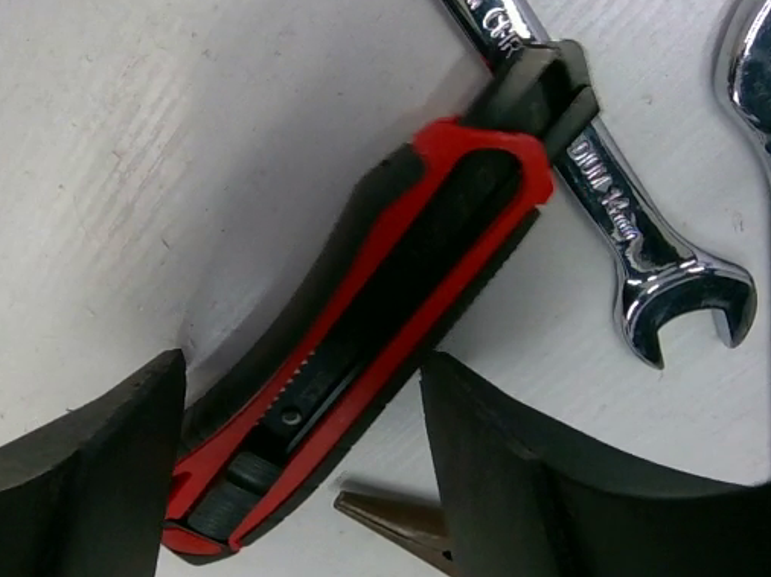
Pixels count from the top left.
**Question:** In the real world, how wide is the red-black utility knife? I need it in cm. Tell me briefly.
**Answer:** About 3.2 centimetres across.

**Question:** How big is the red-black utility knife along its longest side? I need it in cm. Tell me briefly.
**Answer:** It comes to about 15.2 centimetres.

